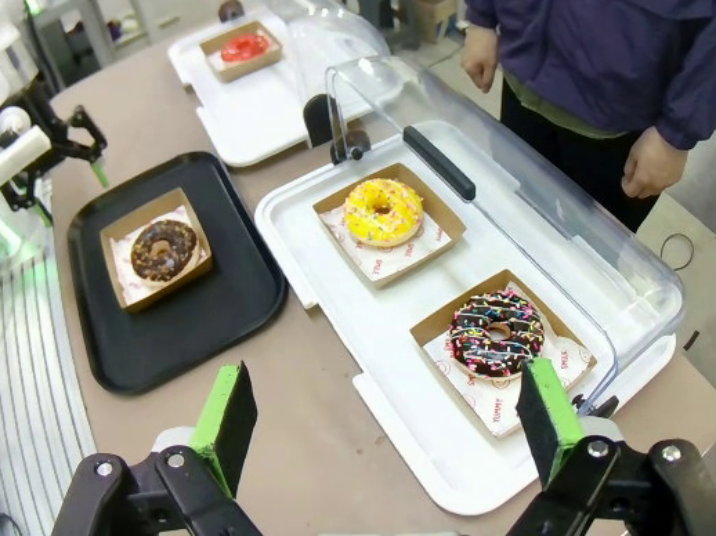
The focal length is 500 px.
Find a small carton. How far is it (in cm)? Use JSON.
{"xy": [382, 265], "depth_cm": 56.1}
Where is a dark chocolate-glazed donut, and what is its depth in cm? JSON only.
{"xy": [163, 246], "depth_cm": 56.4}
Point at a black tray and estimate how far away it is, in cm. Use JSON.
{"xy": [145, 348], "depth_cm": 50.5}
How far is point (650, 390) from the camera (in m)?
0.455
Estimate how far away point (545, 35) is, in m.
0.623
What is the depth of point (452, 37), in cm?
260.8
